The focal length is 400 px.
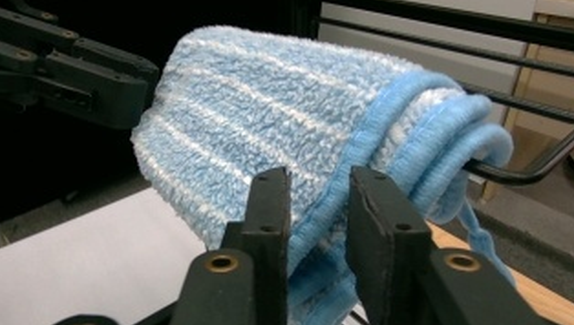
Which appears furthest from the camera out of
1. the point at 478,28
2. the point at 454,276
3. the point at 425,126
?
the point at 478,28

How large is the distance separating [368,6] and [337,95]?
1.181 metres

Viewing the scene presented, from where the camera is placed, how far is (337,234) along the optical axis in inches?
5.24

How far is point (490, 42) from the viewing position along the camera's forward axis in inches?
48.84

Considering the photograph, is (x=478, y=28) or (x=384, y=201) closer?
(x=384, y=201)

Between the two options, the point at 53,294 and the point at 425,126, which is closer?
the point at 425,126

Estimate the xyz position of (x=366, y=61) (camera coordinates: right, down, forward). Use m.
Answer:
(0.028, -0.036, 0.142)

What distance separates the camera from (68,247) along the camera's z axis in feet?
1.516

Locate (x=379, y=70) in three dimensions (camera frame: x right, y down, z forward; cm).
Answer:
(3.2, -3.2, 13.8)

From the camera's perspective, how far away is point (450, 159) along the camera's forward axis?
0.370 ft

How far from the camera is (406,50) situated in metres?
1.489

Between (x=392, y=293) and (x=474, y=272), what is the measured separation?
0.017m

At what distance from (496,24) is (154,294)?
946 millimetres

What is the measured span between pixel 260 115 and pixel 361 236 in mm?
81

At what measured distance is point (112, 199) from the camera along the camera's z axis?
155.4 cm

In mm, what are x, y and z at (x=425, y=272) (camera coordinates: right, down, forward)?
(25, 20, 71)

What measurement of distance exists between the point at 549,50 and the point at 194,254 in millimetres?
1218

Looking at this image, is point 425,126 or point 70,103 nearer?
point 425,126

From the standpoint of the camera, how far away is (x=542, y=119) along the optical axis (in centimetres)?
126.4

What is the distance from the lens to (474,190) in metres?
1.539

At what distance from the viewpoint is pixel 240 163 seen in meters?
0.154

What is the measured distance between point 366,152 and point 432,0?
1394 mm

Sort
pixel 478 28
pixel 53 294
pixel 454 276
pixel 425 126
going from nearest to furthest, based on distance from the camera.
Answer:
pixel 454 276 < pixel 425 126 < pixel 53 294 < pixel 478 28
